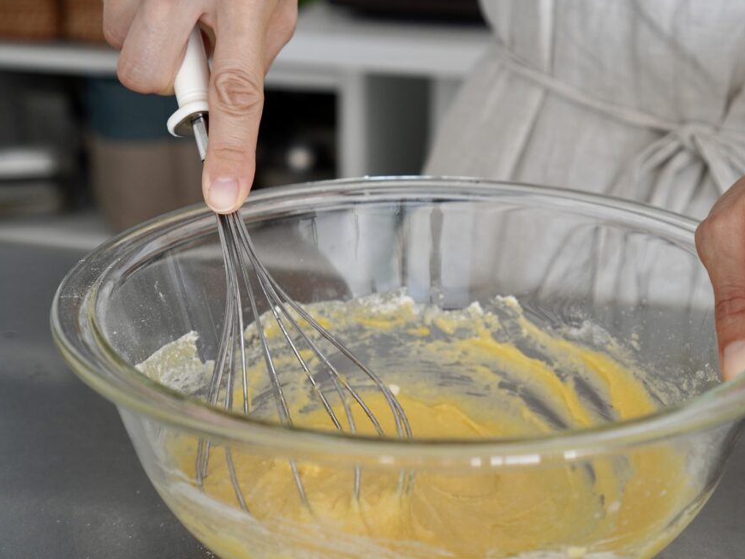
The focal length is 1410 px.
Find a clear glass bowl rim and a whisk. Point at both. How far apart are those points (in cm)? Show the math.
Clear glass bowl rim: at (377, 449), depth ~ 44.5 cm
Whisk: at (277, 302), depth ~ 62.1 cm
Offset in the image plane ~ 6.8 cm
Depth offset = 62.1 - 44.5 = 17.6 cm
Total distance = sqrt(offset in the image plane**2 + depth offset**2) = sqrt(6.8**2 + 17.6**2) = 18.9 cm
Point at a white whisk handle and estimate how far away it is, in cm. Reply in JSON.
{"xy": [190, 86], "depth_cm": 57.2}
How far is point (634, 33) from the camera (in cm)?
79.1
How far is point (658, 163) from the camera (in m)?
0.80
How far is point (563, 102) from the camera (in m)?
0.84
